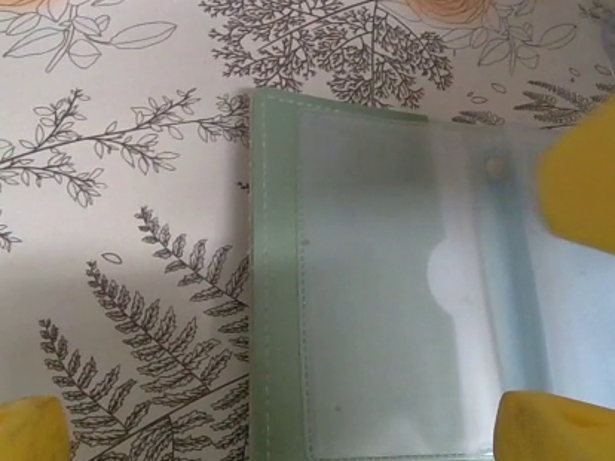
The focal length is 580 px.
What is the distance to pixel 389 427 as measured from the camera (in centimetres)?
15.4

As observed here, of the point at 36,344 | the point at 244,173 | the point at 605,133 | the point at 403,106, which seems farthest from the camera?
the point at 403,106

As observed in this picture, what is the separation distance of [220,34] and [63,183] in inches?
2.68

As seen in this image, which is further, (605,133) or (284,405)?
(284,405)

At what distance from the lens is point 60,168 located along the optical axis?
0.152 meters

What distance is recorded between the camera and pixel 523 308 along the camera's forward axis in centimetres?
17.5

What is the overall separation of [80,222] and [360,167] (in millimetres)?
82

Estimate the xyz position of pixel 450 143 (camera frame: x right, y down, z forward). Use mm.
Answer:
(46, -28, 189)

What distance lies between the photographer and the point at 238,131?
17.0 cm

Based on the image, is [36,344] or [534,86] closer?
[36,344]

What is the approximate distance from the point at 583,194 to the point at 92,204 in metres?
0.116

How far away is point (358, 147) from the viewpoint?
0.587 feet

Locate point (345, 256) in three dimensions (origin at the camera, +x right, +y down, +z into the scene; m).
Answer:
(0.010, 0.007, 0.166)

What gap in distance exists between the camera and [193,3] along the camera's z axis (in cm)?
17.9

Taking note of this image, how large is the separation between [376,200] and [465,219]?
0.095 ft

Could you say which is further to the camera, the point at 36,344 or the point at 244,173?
the point at 244,173

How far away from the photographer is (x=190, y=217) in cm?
15.8

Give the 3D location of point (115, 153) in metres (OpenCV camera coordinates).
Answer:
(-0.054, -0.021, 0.157)

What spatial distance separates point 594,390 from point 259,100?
130mm

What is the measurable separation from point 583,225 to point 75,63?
0.455 feet

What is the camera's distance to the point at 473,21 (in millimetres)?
209

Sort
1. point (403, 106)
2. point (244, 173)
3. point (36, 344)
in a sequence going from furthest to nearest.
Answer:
point (403, 106)
point (244, 173)
point (36, 344)

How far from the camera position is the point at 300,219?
166 mm
